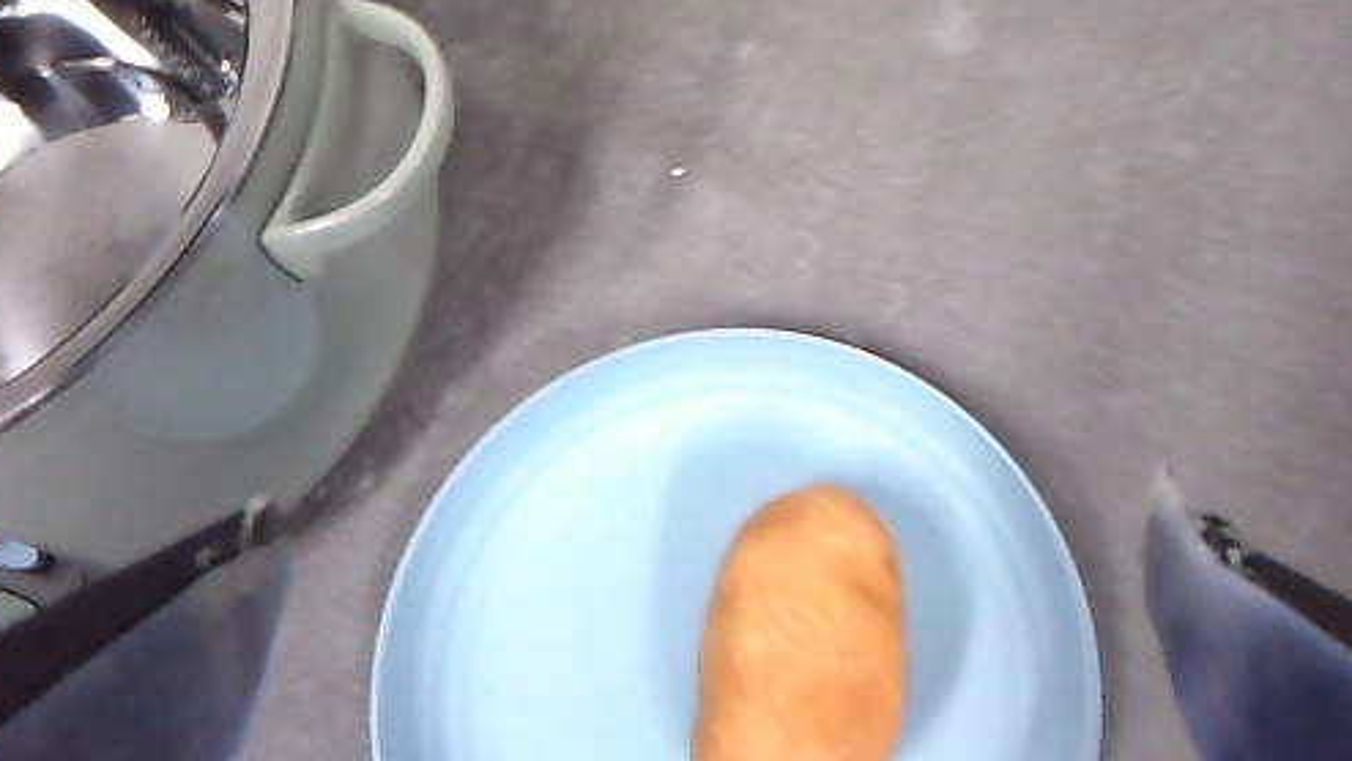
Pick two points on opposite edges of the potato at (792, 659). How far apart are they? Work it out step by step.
Real size ~ 5.2 cm
Edge pixels: (701, 651), (902, 670)
Size in pixels = sqrt((902 - 701)**2 + (670 - 651)**2) = 202 px
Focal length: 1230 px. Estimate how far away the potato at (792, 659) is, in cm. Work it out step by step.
Distance = focal length * real size / size in pixels = 1230 * 5.2 / 202 = 31.7 cm
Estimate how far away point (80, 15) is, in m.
0.403
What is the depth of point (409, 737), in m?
0.343
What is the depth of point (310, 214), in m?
0.305
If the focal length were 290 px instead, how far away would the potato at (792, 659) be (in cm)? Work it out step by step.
Distance = focal length * real size / size in pixels = 290 * 5.2 / 202 = 7.5 cm
